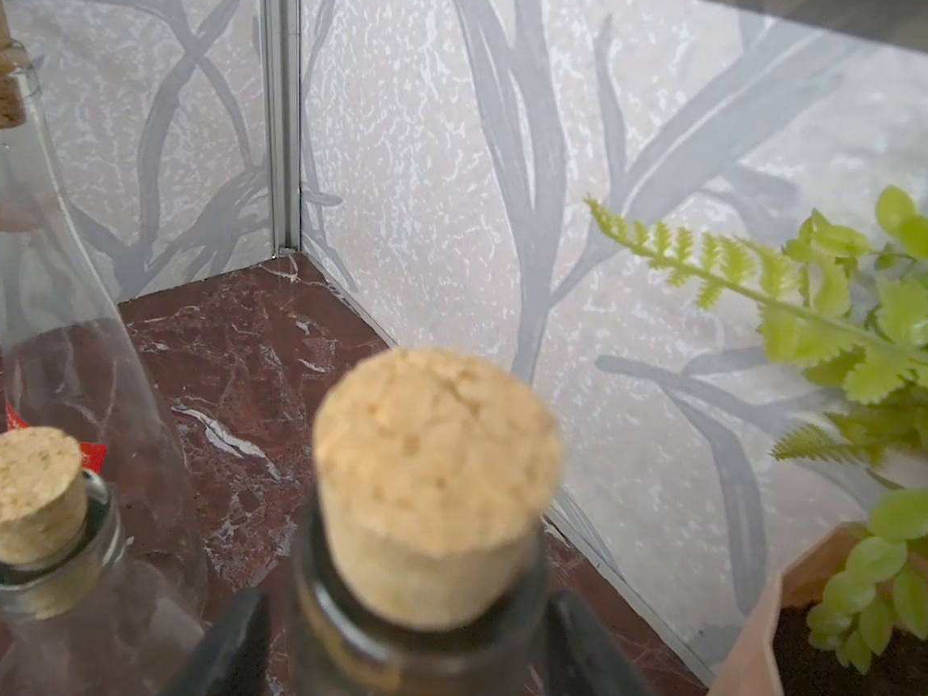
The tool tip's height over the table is two hundred eighty millimetres.
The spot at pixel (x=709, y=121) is two hundred ninety-two millimetres above the table.
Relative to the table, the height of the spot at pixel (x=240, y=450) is zero millimetres.
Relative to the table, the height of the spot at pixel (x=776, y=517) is one hundred thirteen millimetres.
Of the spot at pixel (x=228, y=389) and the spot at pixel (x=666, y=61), the spot at pixel (x=228, y=389) is lower.
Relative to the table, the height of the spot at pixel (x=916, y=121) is three hundred nineteen millimetres.
